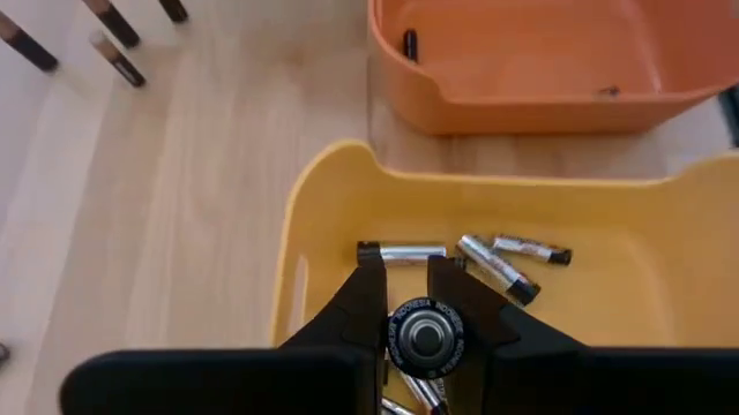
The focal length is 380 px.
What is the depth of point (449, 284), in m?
0.086
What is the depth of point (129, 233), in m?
0.236
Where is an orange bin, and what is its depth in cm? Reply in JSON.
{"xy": [535, 65], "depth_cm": 26.6}
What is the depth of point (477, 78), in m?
0.264
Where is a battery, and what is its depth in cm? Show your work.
Pixel: (522, 288)
Endpoints: (460, 238), (534, 298)
Apparent size = sqrt((534 - 460)^2 + (298 - 238)^2) = 95 px
Real size: about 5.0 cm
Depth = focal length * real size / apparent size = 380 * 5.0 / 95 = 20.0 cm
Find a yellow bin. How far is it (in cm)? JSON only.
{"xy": [644, 292], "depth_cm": 20.4}
